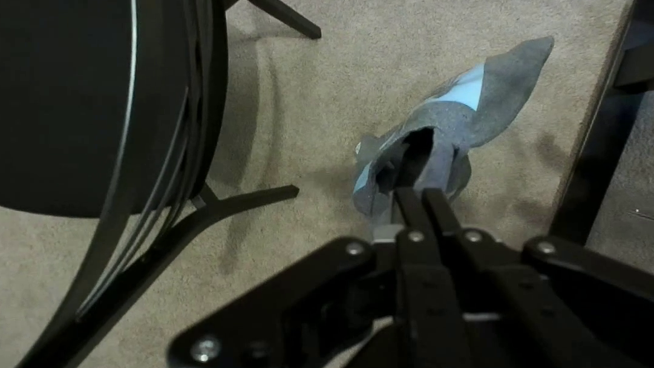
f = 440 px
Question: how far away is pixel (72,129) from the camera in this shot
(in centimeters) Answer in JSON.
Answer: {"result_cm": 70.0}

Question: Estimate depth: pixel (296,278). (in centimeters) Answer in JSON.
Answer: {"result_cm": 10.8}

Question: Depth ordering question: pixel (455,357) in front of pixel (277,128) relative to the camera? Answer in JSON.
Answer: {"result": true}

